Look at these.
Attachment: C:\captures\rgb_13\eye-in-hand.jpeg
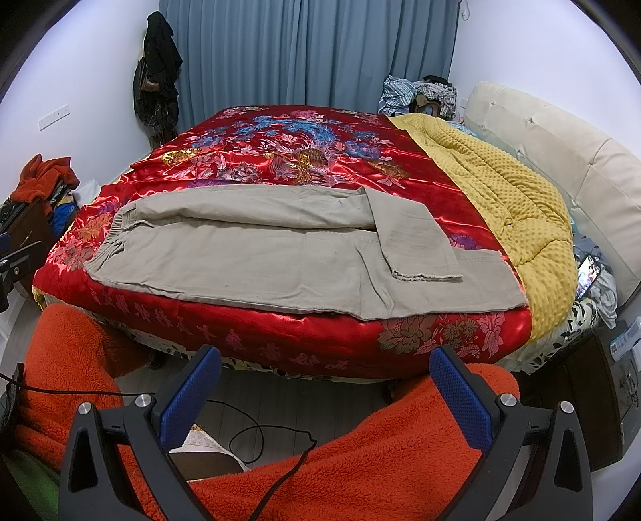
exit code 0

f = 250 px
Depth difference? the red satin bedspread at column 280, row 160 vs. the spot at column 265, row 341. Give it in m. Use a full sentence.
Compared with the spot at column 265, row 341, the red satin bedspread at column 280, row 160 is farther from the lens by 0.332 m.

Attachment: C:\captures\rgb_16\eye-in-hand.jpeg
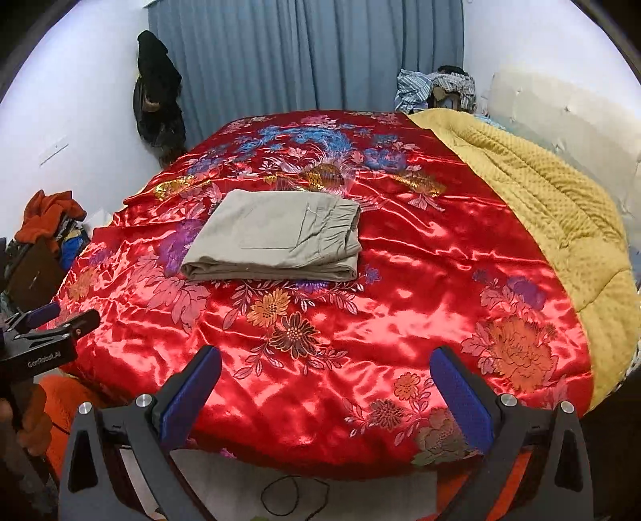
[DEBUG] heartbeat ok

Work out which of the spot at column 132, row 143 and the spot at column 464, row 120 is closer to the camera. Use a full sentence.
Between the spot at column 132, row 143 and the spot at column 464, row 120, the one more in the foreground is the spot at column 464, row 120.

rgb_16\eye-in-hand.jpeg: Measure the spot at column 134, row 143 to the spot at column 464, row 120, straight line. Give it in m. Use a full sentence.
Going straight from the spot at column 134, row 143 to the spot at column 464, row 120 covers 2.653 m.

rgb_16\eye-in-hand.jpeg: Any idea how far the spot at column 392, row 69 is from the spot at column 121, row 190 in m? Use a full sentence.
A string stretched from the spot at column 392, row 69 to the spot at column 121, row 190 would measure 2.618 m.

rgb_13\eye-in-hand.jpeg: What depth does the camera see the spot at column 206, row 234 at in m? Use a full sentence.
In camera coordinates, the spot at column 206, row 234 has a depth of 0.428 m.

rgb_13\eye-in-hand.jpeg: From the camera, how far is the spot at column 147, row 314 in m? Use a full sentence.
The picture puts the spot at column 147, row 314 at a depth of 0.335 m.

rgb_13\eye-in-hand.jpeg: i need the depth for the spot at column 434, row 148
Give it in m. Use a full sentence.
From the lens, the spot at column 434, row 148 is about 0.956 m away.

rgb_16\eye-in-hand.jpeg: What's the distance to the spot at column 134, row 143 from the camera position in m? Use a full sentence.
The picture puts the spot at column 134, row 143 at a depth of 1.584 m.

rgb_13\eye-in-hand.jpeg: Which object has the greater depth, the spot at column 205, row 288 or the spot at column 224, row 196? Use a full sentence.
Of the spot at column 205, row 288 and the spot at column 224, row 196, the one sitting further away is the spot at column 224, row 196.

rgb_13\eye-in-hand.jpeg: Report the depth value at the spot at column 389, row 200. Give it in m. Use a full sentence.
The picture puts the spot at column 389, row 200 at a depth of 0.482 m.

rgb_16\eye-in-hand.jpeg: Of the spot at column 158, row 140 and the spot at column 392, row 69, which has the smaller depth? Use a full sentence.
In the depth comparison of the spot at column 158, row 140 and the spot at column 392, row 69, the closer one is the spot at column 392, row 69.

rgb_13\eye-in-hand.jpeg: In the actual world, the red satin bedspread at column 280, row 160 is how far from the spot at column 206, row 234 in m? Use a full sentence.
The real-world distance between the red satin bedspread at column 280, row 160 and the spot at column 206, row 234 is approximately 0.362 m.

